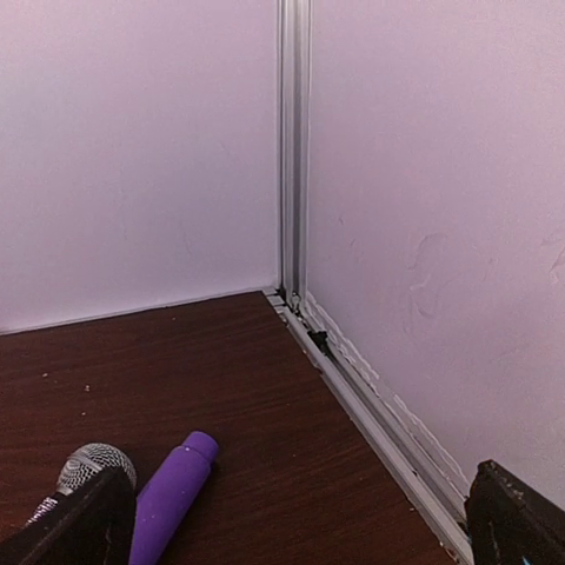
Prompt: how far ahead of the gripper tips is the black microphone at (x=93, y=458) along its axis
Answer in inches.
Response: 3.5

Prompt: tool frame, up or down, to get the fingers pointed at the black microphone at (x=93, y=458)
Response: down

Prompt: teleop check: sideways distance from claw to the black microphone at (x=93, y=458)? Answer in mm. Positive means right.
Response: -130

